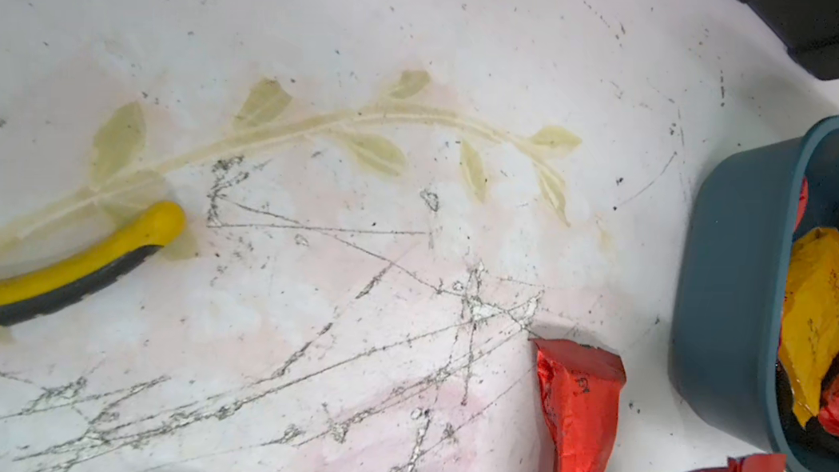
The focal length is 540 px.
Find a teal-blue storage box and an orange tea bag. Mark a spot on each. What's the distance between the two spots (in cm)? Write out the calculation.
Teal-blue storage box: pixel (728, 285), depth ≈ 25.4 cm
Orange tea bag: pixel (815, 310), depth ≈ 29.9 cm
Difference across the image ≈ 7.0 cm
Depth difference = 29.9 - 25.4 = 4.5 cm
Total distance = sqrt(difference across the image^2 + depth difference^2) = sqrt(7.0^2 + 4.5^2) = 8.3 cm
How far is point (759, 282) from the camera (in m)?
0.237
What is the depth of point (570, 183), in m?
0.259
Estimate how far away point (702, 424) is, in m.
0.301
